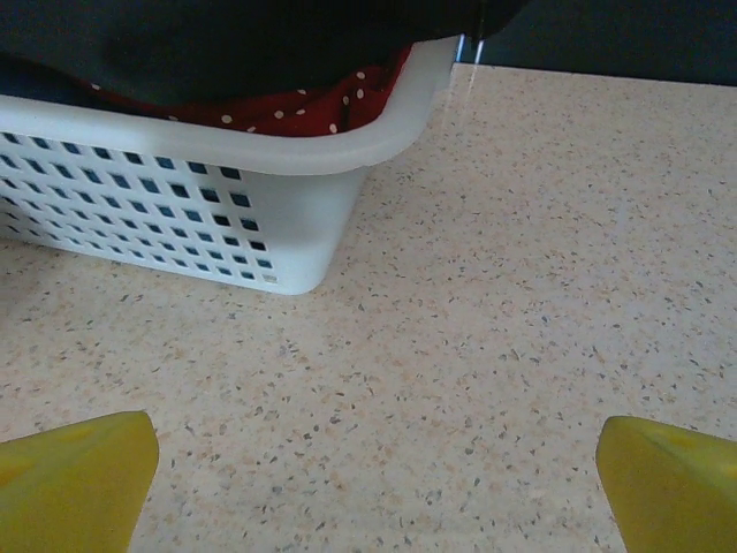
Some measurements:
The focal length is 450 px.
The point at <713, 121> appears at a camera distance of 37.5 centimetres.
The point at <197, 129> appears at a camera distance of 11.9 centimetres.
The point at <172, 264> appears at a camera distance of 20.5 centimetres.
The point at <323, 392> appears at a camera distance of 18.4 centimetres.
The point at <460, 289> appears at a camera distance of 22.7 centimetres.
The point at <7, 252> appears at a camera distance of 22.1 centimetres.
